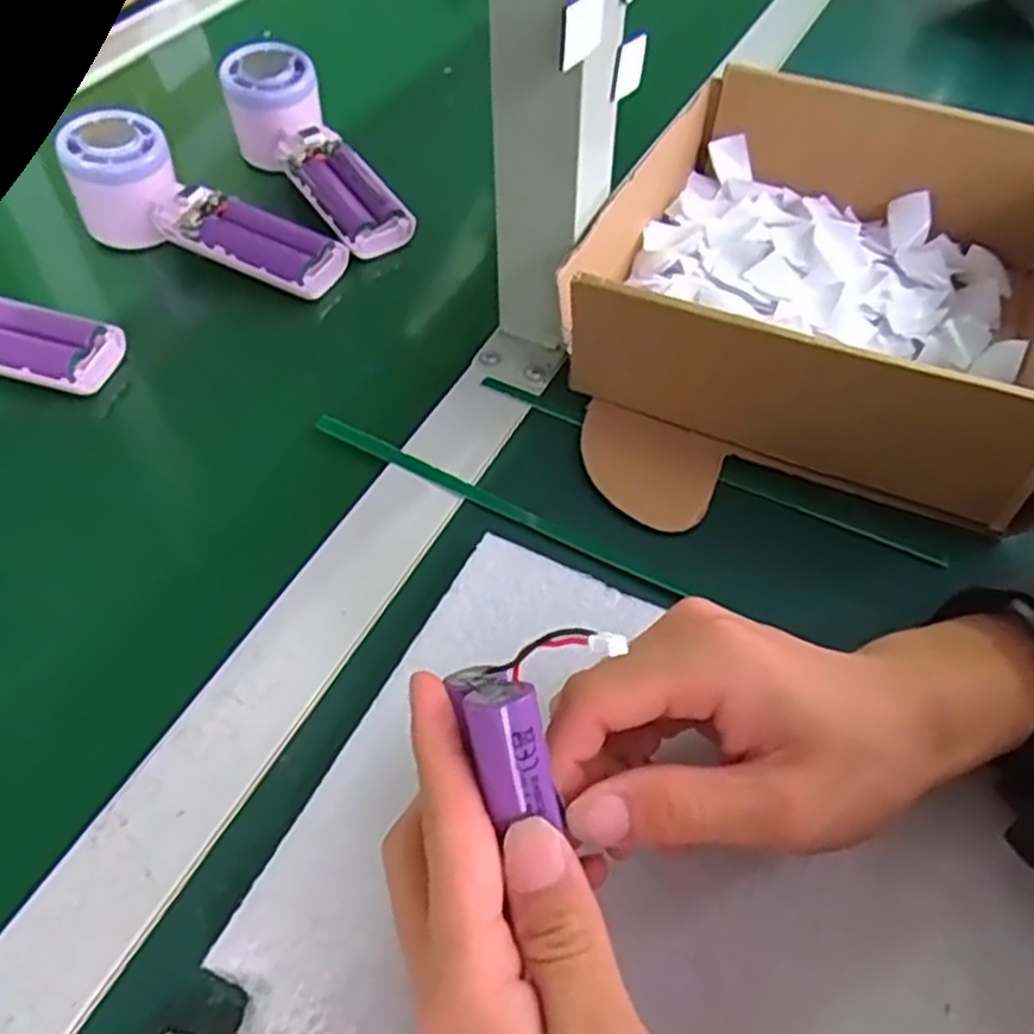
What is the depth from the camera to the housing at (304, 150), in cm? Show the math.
Edges: (236, 47), (374, 259)
Actual size across the view ≈ 15.4 cm
Apparent size = √((374 - 236)² + (259 - 47)²) = 253 px
Focal length ≈ 820 px
Depth = focal length · actual size / apparent size = 820 · 15.4 / 253 = 49.9 cm
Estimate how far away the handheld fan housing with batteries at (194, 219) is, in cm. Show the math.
Edges: (56, 131), (314, 300)
Actual size across the view ≈ 17.5 cm
Apparent size = √((314 - 56)² + (300 - 131)²) = 308 px
Depth = focal length · actual size / apparent size = 820 · 17.5 / 308 = 46.6 cm
